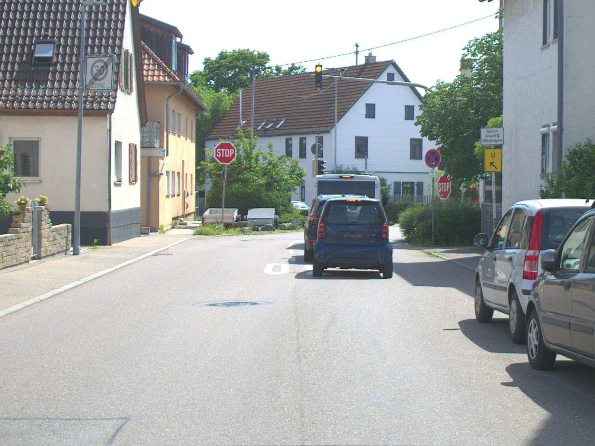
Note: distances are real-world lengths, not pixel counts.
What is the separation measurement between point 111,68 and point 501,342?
1917 centimetres

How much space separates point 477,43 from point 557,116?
14.8 metres

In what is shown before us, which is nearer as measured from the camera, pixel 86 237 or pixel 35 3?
pixel 86 237

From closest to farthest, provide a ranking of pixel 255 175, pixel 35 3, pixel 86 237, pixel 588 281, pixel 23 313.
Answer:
pixel 588 281 → pixel 23 313 → pixel 86 237 → pixel 35 3 → pixel 255 175

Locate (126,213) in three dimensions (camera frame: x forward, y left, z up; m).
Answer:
(38.48, 5.16, 0.27)

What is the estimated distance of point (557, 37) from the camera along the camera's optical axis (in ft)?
91.5

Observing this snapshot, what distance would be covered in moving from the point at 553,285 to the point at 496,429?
9.25ft

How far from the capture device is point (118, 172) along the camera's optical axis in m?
37.1

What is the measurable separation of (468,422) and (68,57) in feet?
102

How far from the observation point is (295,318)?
15.8m

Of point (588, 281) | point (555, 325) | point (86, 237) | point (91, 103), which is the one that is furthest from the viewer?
point (91, 103)

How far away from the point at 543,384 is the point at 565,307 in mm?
661

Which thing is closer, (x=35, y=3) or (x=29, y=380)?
(x=29, y=380)

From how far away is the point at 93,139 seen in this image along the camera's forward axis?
3693 centimetres

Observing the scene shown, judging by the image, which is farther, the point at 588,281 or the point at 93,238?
the point at 93,238

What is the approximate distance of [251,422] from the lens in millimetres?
8605

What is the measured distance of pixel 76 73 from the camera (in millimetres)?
37659

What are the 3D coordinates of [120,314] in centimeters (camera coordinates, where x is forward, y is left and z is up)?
(1641, 228, -117)

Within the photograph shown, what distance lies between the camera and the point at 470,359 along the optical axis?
12107 mm

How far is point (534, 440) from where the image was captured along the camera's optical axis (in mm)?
8125

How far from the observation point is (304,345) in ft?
42.3

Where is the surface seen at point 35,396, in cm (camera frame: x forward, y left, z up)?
(972, 199, -131)

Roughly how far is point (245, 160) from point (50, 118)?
49.8 feet
